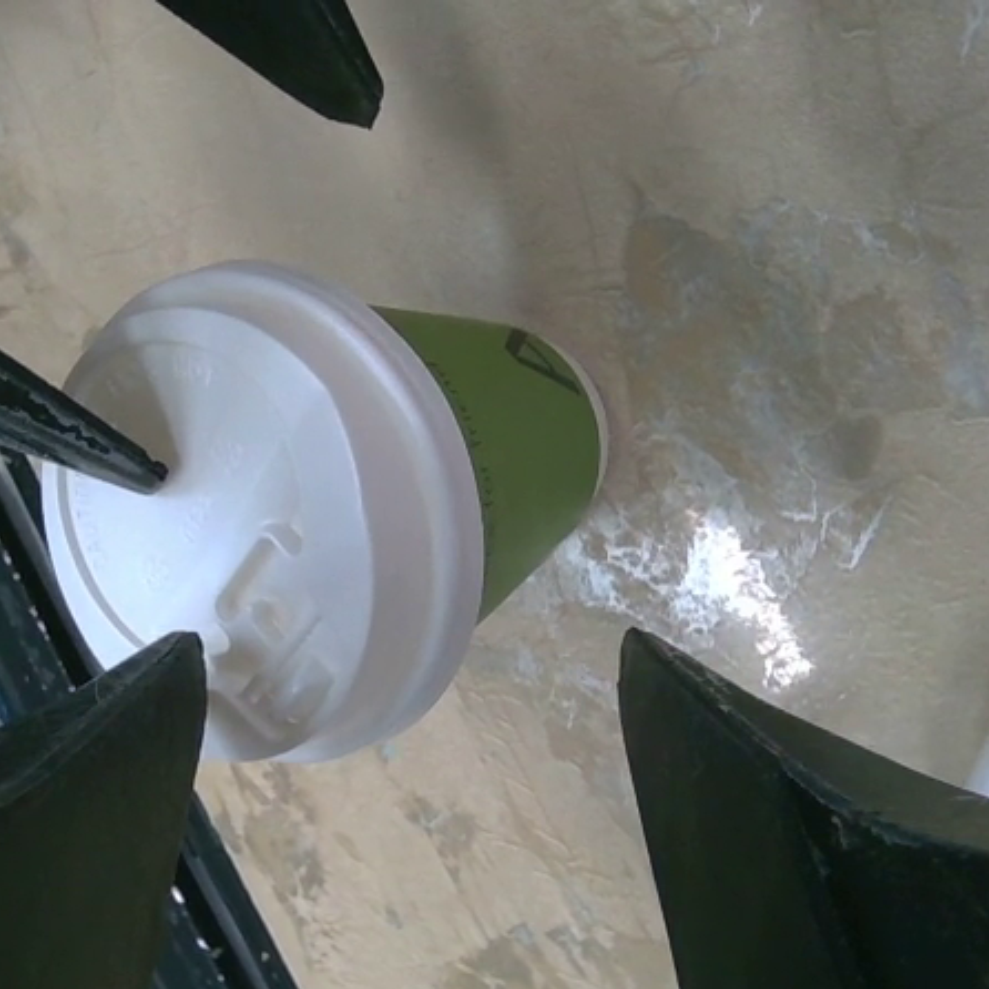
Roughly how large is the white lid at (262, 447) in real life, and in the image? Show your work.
True size ≈ 8.0 cm
Edge pixels: (262, 267), (262, 757)
Size in the image = 757 − 267 = 490 px
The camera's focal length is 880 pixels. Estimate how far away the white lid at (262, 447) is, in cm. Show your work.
Distance from the camera = focal length × true size ÷ size in the image = 880 × 8.0 ÷ 490 = 14.4 cm
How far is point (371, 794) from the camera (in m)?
0.311
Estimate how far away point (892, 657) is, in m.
0.208
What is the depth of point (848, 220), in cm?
19.1
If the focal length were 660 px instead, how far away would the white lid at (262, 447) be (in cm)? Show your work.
Distance from the camera = focal length × true size ÷ size in the image = 660 × 8.0 ÷ 490 = 10.8 cm
